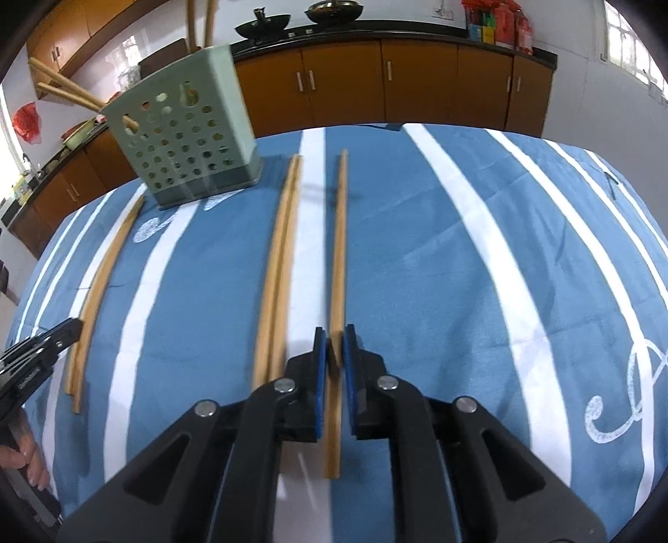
* **the green perforated utensil holder at [188, 137] distance from viewpoint:** 7 in
* **larger camera distance the spot at [149, 212] or the spot at [188, 245]:** The spot at [149, 212]
* **the spot at [296, 392] distance from lens:** 3 in
* **the spot at [447, 340]/the spot at [540, 220] closer to camera:** The spot at [447, 340]
